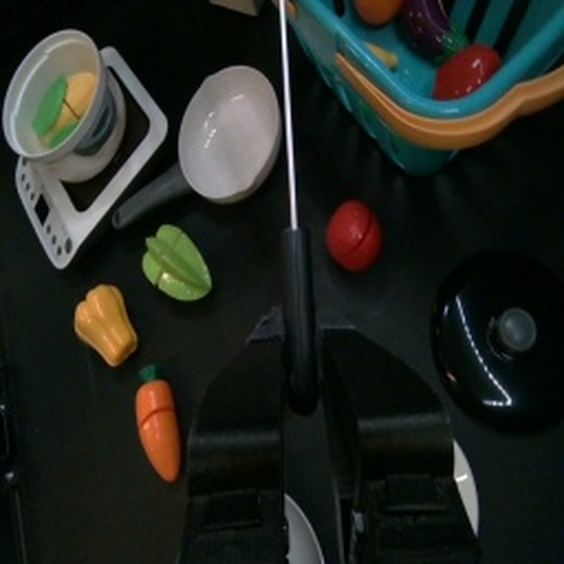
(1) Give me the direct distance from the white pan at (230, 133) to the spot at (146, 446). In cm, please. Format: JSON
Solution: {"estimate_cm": 27.1}
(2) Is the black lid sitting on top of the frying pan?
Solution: No, the black lid is lying on the dark surface, away from the pan.
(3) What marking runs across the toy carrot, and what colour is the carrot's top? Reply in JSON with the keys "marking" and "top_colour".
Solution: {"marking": "a dark line where the two halves meet", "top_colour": "green"}
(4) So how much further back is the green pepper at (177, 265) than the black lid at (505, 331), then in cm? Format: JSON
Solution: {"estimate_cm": 10.2}
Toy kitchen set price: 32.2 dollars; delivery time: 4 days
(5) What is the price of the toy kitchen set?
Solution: 32.2 dollars
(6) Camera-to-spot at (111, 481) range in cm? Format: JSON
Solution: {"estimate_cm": 37.5}
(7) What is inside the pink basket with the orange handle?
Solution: The basket is teal, not pink, and it holds toy produce, including a purple eggplant and a red item.
